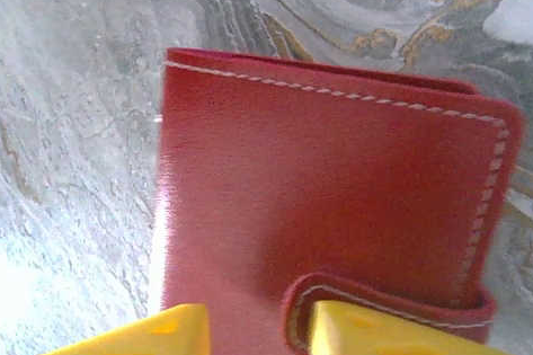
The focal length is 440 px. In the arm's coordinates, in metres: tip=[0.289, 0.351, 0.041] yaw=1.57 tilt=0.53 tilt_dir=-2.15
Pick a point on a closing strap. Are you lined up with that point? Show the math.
Closing strap: at (393, 303)
Going straight down, the gripper lands at: (271, 316)
Error right in the picture ≈ 0.026 m
Error up in the picture ≈ 0.008 m
Picture right, in the arm's axes = (cos(yaw), sin(yaw)) = (cos(1.57), sin(1.57)) = (0.001, 1.000)
Picture up, in the arm's axes = (-sin(yaw), cos(yaw)) = (-1.000, 0.001)
Move = error right · picture right + error up · picture up = 0.026 · (0.001, 1.000) + 0.008 · (-1.000, 0.001) = (-0.008, 0.026) m
Target = tip + move = (0.289, 0.351) + (-0.008, 0.026) = (0.281, 0.377) m
Distance to move = √((-0.008)² + 0.026²) = 0.027 m
Lined up (within 0.02 m)? 0.027 ≥ 0.02, so no
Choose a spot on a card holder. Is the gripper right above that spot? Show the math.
Card holder: at (351, 167)
Going straight down, the gripper lands at: (271, 316)
Error right in the picture ≈ 0.017 m
Error up in the picture ≈ 0.034 m
Picture right, in the arm's axes = (cos(yaw), sin(yaw)) = (cos(1.57), sin(1.57)) = (0.001, 1.000)
Picture up, in the arm's axes = (-sin(yaw), cos(yaw)) = (-1.000, 0.001)
Move = error right · picture right + error up · picture up = 0.017 · (0.001, 1.000) + 0.034 · (-1.000, 0.001) = (-0.034, 0.017) m
Target = tip + move = (0.289, 0.351) + (-0.034, 0.017) = (0.255, 0.368) m
Distance to move = √((-0.034)² + 0.017²) = 0.038 m
Lined up (within 0.02 m)? 0.038 ≥ 0.02, so no
